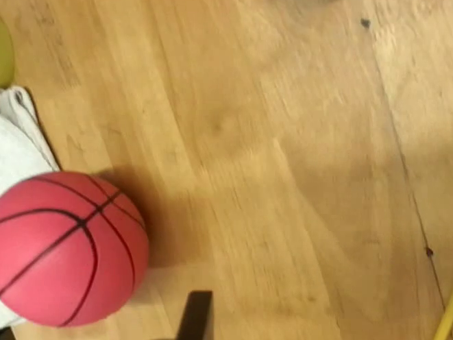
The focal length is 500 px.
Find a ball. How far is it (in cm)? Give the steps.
Position in the image: (64, 240)
Opposite edges: (48, 173), (79, 325)
Size in pixels = √((79 − 48)² + (325 − 173)²) = 155 px
Real size ≈ 10.9 cm
Depth = focal length × real size / size in pixels = 500 × 10.9 / 155 = 35.2 cm
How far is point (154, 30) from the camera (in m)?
0.36
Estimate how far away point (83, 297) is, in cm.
34.7
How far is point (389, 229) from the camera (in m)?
0.32
